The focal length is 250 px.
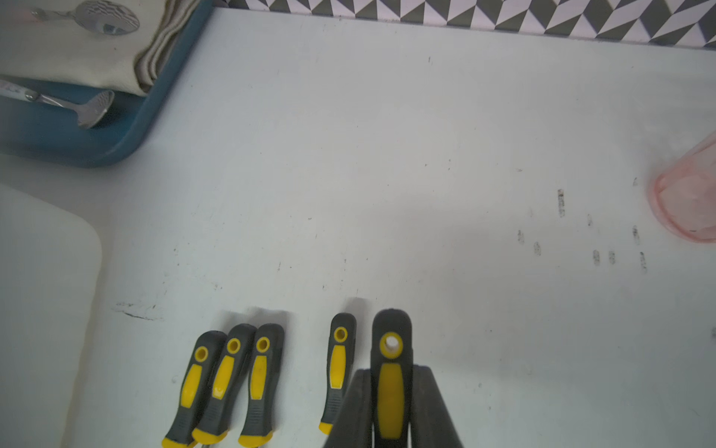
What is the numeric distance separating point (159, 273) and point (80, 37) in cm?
23.7

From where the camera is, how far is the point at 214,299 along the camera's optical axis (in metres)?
0.18

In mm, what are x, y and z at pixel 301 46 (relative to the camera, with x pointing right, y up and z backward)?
(-74, 184, -264)

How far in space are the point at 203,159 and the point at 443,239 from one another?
213 mm

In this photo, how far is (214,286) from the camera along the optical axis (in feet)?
0.60

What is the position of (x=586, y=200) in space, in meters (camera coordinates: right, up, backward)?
(0.173, 0.024, -0.202)

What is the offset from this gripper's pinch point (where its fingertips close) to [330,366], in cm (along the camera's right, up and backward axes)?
(-2.9, -2.3, -5.4)

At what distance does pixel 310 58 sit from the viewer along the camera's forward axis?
0.26 metres

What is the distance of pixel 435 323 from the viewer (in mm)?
173

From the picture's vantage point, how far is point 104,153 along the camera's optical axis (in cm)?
20.2

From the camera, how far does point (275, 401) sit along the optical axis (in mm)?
160

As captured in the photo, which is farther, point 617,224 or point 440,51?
point 440,51

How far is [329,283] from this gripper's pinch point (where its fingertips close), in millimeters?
96

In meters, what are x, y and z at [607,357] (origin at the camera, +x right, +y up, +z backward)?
(0.155, -0.076, -0.165)

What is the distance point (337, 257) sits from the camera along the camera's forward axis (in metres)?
0.19

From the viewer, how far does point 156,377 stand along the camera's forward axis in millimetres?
164

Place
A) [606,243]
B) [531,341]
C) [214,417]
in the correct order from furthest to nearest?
1. [606,243]
2. [531,341]
3. [214,417]

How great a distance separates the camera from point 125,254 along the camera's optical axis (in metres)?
0.19

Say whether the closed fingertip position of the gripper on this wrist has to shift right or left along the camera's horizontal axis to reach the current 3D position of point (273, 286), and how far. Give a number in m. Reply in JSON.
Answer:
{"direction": "left", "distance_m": 0.076}

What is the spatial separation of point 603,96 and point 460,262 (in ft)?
0.71

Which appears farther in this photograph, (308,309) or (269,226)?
(269,226)

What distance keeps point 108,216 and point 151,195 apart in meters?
0.03

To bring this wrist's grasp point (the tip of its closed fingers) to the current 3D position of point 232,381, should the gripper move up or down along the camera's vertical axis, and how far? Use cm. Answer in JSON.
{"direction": "down", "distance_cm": 3.2}

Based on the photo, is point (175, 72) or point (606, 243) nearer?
point (606, 243)

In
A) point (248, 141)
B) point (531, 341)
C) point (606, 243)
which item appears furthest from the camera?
point (248, 141)

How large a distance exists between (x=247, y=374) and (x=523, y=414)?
17.5 centimetres

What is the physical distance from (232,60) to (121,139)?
0.406 ft
